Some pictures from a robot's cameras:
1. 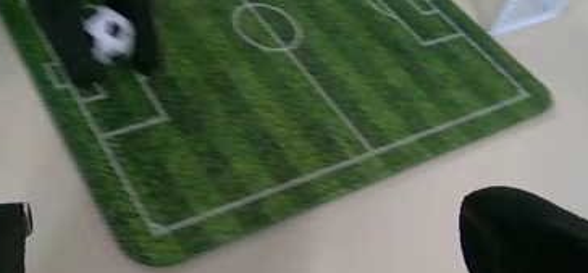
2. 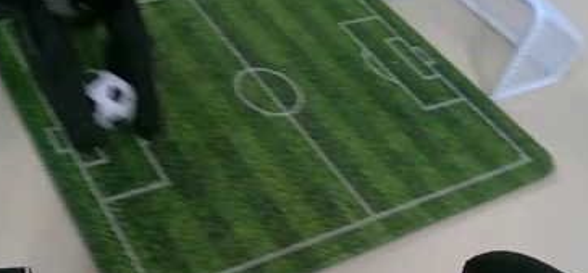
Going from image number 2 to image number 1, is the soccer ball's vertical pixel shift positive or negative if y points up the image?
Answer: positive
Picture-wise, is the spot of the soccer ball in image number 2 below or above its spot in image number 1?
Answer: below
